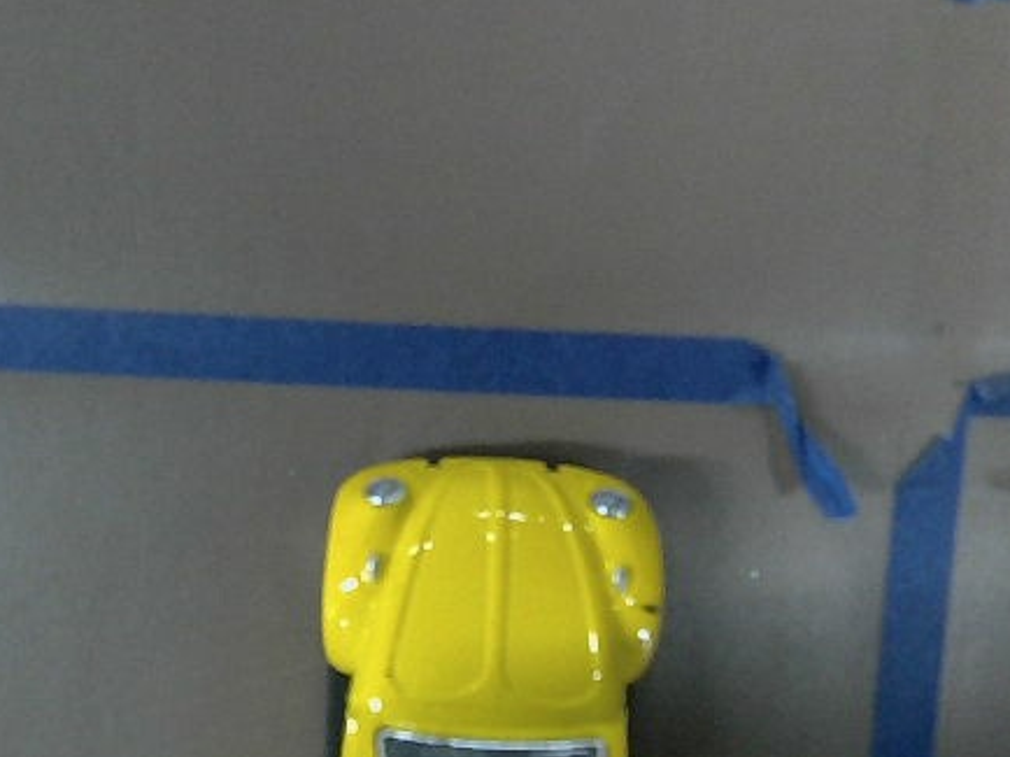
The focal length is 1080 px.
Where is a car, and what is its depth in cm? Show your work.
Location: (492, 681)
Edges: (340, 754), (629, 754)
Span in the image = 629 - 340 = 289 px
Actual span ≈ 3.8 cm
Depth = focal length · actual span / span in the image = 1080 · 3.8 / 289 = 14.2 cm
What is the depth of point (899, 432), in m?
0.17
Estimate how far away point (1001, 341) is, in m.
0.17
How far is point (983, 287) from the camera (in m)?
0.17
